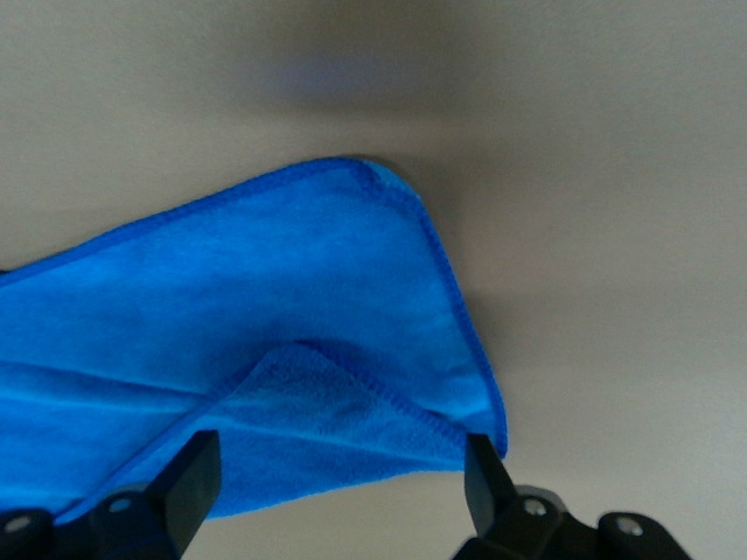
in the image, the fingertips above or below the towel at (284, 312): below
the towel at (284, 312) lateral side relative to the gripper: left
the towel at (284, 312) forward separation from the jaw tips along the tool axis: 0.8 inches
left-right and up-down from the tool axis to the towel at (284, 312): 1.0 inches left, 1.8 inches up
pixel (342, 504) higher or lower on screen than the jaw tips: lower
